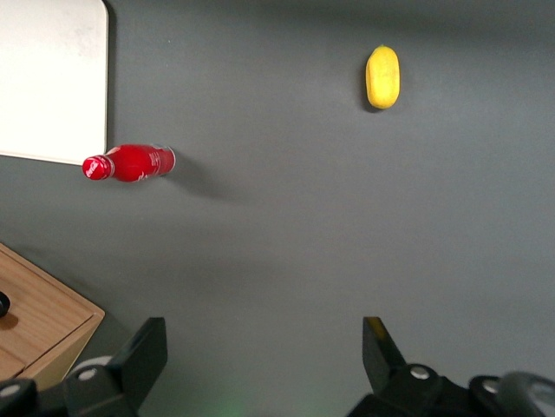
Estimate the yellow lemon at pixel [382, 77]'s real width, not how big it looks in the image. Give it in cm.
A gripper closing on the yellow lemon at pixel [382, 77] needs an opening of about 4.8 cm.
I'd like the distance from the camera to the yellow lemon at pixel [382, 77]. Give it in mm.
The yellow lemon at pixel [382, 77] sits 467 mm from the camera.
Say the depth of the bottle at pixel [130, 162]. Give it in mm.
The depth of the bottle at pixel [130, 162] is 427 mm.
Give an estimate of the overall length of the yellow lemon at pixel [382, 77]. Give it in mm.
Taking its longest dimension, the yellow lemon at pixel [382, 77] measures about 88 mm.
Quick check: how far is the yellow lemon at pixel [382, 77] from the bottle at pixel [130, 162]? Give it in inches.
The distance of the yellow lemon at pixel [382, 77] from the bottle at pixel [130, 162] is about 14.2 in.
